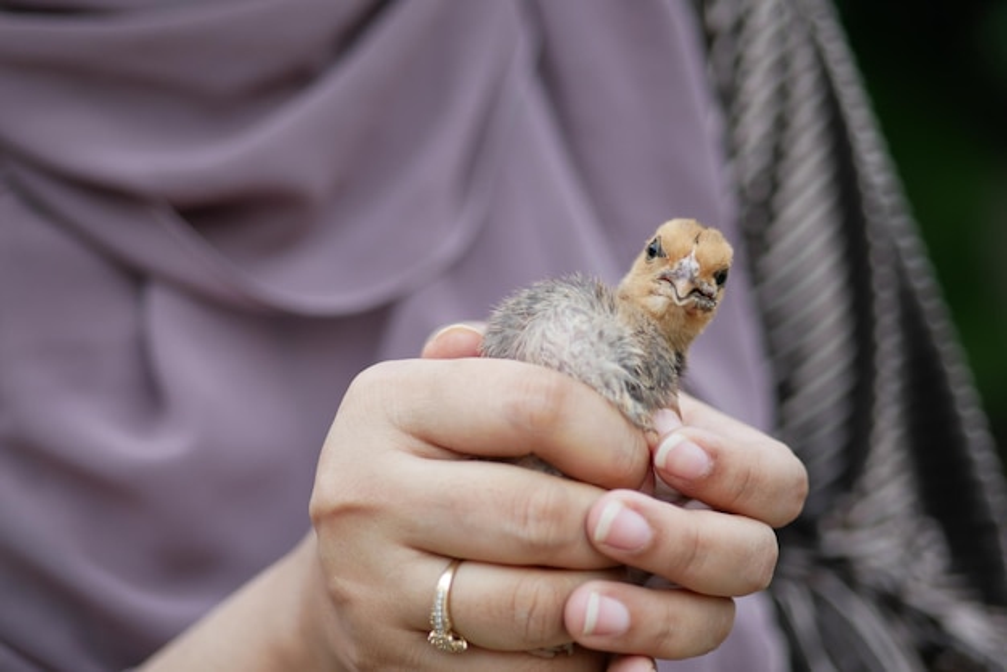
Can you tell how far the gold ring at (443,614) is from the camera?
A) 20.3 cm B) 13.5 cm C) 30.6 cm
C)
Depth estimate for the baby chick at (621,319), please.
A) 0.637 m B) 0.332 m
B)
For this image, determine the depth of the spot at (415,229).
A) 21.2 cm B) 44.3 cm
B)
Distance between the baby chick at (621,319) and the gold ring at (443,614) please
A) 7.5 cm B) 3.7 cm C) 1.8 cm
A)
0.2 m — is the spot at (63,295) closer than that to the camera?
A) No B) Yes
A)
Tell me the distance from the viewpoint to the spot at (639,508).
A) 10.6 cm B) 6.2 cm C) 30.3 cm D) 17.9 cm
C)
